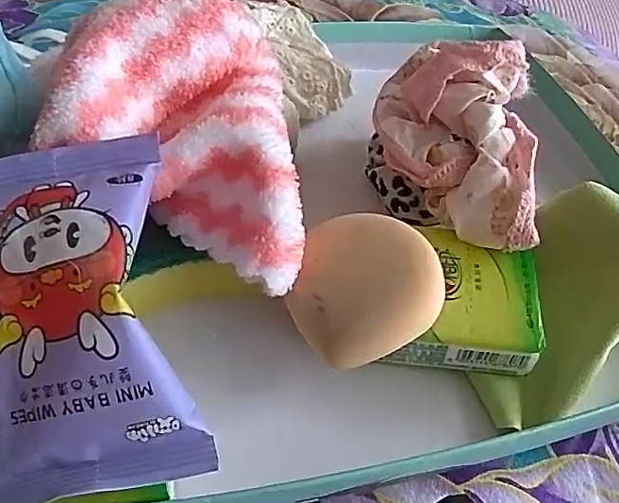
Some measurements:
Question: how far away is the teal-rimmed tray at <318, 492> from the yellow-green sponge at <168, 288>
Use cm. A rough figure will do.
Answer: 9

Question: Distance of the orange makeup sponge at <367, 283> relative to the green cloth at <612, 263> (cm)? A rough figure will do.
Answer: 9

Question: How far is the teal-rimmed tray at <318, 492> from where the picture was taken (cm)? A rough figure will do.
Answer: 15

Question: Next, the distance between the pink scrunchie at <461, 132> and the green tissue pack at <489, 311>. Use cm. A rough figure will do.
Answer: 6

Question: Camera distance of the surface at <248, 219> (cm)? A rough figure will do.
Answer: 17

